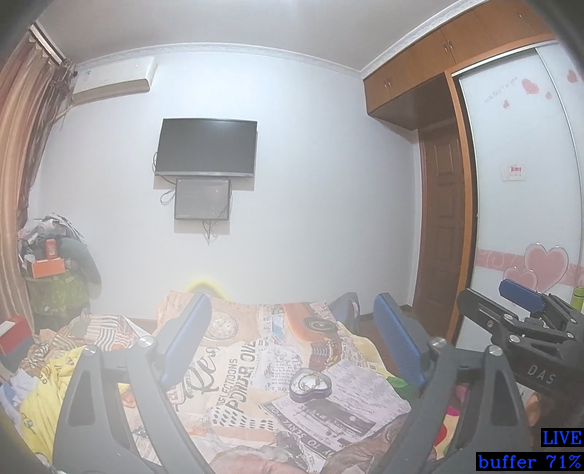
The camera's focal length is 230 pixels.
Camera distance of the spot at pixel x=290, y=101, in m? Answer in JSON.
{"estimate_m": 1.65}
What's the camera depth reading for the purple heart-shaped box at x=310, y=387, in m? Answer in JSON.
{"estimate_m": 0.45}
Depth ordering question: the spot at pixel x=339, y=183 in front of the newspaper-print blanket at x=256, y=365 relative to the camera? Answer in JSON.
{"estimate": false}
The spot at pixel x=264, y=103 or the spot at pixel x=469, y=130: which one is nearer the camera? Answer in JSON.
{"estimate": "spot at pixel x=469, y=130"}
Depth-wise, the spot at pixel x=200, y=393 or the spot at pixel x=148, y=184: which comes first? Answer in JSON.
{"estimate": "spot at pixel x=200, y=393"}
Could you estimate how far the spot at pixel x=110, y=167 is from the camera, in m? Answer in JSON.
{"estimate_m": 1.24}
